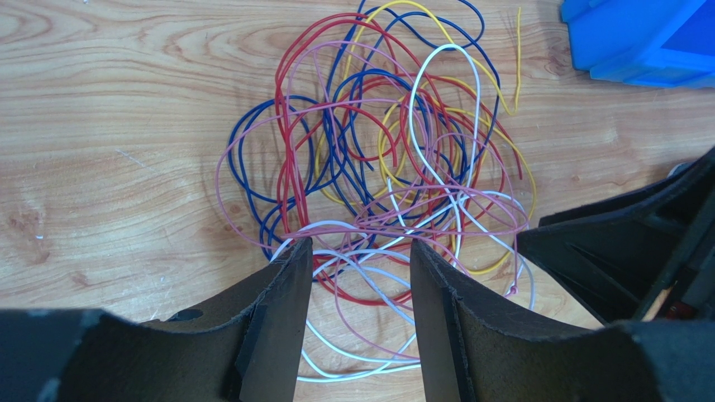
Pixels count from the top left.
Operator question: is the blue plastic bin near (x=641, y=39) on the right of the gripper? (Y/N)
Y

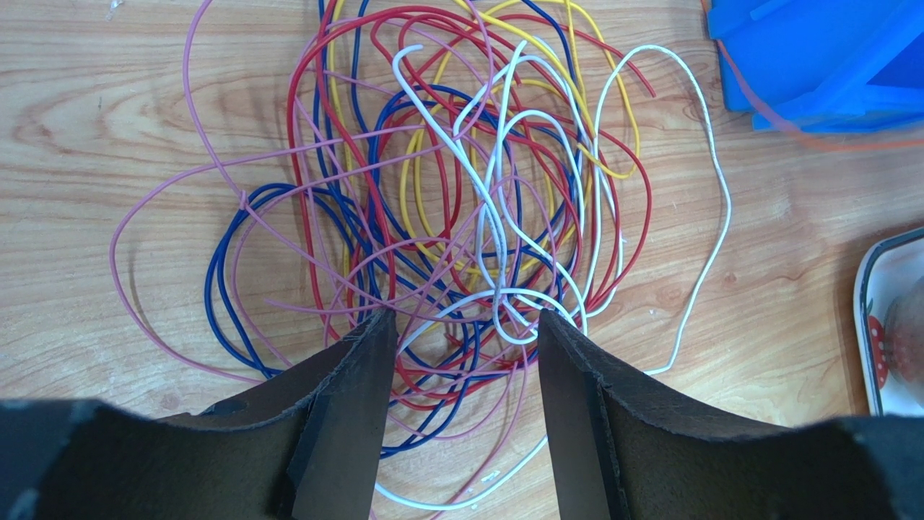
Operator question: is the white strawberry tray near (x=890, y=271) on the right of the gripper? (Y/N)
Y

